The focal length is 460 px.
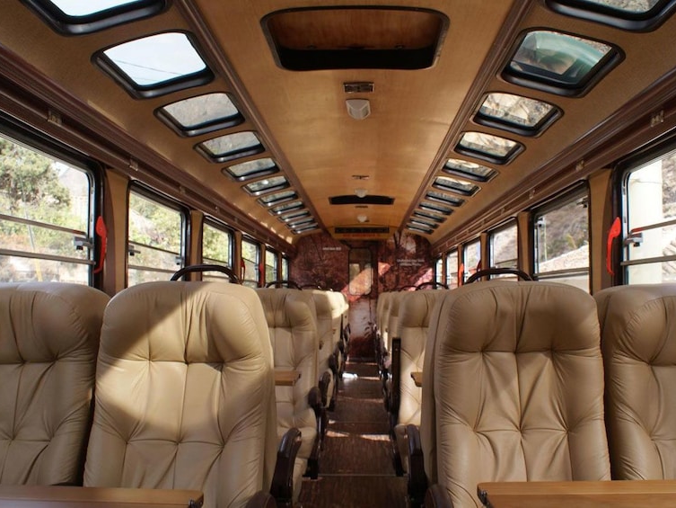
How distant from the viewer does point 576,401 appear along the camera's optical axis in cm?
165

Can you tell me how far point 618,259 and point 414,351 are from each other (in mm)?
1920

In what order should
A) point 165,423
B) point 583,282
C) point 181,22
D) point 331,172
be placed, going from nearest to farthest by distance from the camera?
point 165,423, point 181,22, point 583,282, point 331,172

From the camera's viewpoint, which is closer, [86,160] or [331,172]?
[86,160]

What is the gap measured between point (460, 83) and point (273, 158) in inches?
88.0

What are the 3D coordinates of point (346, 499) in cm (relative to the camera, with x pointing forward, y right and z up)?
(313, 6, -166)

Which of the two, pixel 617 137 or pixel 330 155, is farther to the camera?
pixel 330 155

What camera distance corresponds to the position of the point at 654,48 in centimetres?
214

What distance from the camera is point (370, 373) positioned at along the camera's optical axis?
853 centimetres

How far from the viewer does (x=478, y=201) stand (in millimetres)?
5919

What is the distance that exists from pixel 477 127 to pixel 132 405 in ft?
10.3

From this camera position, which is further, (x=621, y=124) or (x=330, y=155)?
(x=330, y=155)

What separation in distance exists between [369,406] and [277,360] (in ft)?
7.66

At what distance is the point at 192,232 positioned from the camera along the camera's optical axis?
4.94 meters

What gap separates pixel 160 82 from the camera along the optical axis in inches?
114

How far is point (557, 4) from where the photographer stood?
208 cm

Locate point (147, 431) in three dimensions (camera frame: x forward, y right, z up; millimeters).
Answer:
(1656, -671, -625)

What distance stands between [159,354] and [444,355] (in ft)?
3.42

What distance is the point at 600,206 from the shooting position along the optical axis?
331 centimetres

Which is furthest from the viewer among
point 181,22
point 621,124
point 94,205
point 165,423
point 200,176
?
point 200,176

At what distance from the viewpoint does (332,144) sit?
447 centimetres

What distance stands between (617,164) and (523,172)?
4.00 feet

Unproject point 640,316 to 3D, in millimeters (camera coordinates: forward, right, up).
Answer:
(1671, 1117, -228)
